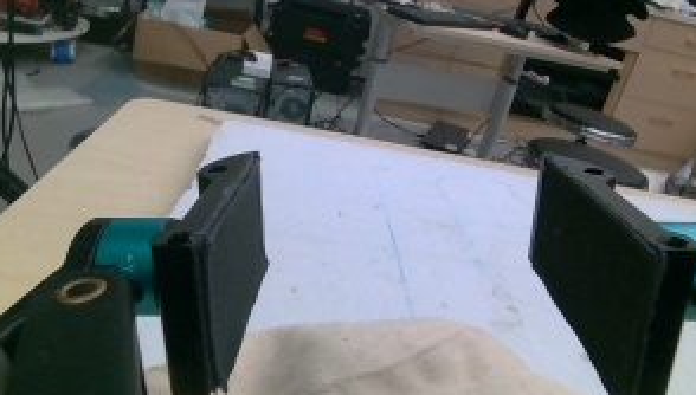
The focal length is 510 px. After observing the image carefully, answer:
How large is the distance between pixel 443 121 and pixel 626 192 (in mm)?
2262

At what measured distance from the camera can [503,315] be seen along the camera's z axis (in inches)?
10.80

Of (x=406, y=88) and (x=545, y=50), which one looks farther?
(x=406, y=88)

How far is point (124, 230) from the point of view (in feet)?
0.26

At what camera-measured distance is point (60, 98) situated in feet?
6.89

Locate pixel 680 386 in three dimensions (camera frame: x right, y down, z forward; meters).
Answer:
(0.164, 0.093, 0.256)

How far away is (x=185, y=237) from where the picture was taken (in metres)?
0.07

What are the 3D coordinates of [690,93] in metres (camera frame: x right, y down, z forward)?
(1.929, -0.588, 2.833)

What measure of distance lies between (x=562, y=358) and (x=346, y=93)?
8.906ft

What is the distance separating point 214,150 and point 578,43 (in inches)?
69.68

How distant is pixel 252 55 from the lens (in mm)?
1722

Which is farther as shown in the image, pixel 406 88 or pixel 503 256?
pixel 406 88

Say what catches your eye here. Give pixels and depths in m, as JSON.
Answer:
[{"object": "beige fabric", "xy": [382, 386], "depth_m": 0.123}]

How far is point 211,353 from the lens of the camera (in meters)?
0.07

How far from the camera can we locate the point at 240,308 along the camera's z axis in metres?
0.09

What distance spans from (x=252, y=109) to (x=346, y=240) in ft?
4.11

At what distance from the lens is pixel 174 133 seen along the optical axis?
40.8 cm

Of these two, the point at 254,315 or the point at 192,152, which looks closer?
the point at 254,315
